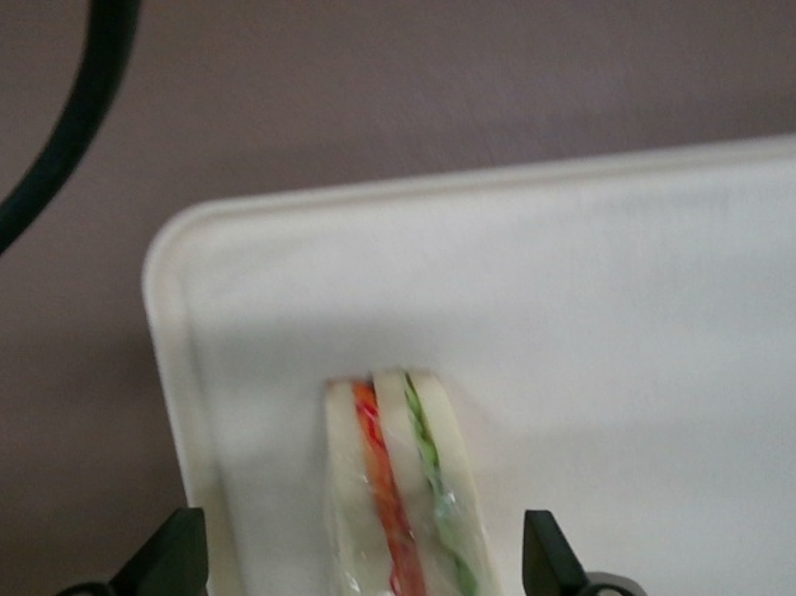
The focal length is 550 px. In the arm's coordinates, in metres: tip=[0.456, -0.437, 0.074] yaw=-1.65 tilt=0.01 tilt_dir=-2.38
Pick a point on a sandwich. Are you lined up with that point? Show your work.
Sandwich: at (399, 540)
Where the gripper would land: (371, 500)
Error right in the image ≈ 0.009 m
Error up in the image ≈ -0.010 m
Image right, in the arm's axes = (cos(yaw), sin(yaw)) = (cos(-1.65), sin(-1.65)) = (-0.079, -0.997)
Image up, in the arm's axes = (-sin(yaw), cos(yaw)) = (0.997, -0.079)
Move = error right × image right + error up × image up = 0.009 × (-0.079, -0.997) + (-0.010) × (0.997, -0.079) = (-0.011, -0.008) m
Target = tip + move = (0.456, -0.437) + (-0.011, -0.008) = (0.445, -0.445) m
Distance to move = √((-0.011)² + (-0.008)²) = 0.014 m
Lined up (within 0.02 m)? 0.014 < 0.02, so yes
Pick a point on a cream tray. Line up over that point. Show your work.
Cream tray: at (659, 351)
Where the gripper would land: (371, 500)
Error right in the image ≈ 0.119 m
Error up in the image ≈ 0.037 m
Image right, in the arm's axes = (cos(yaw), sin(yaw)) = (cos(-1.65), sin(-1.65)) = (-0.079, -0.997)
Image up, in the arm's axes = (-sin(yaw), cos(yaw)) = (0.997, -0.079)
Move = error right × image right + error up × image up = 0.119 × (-0.079, -0.997) + 0.037 × (0.997, -0.079) = (0.027, -0.122) m
Target = tip + move = (0.456, -0.437) + (0.027, -0.122) = (0.483, -0.559) m
Distance to move = √(0.027² + (-0.122)²) = 0.125 m
Lined up to begin with (within 0.02 m)? 0.125 ≥ 0.02, so no
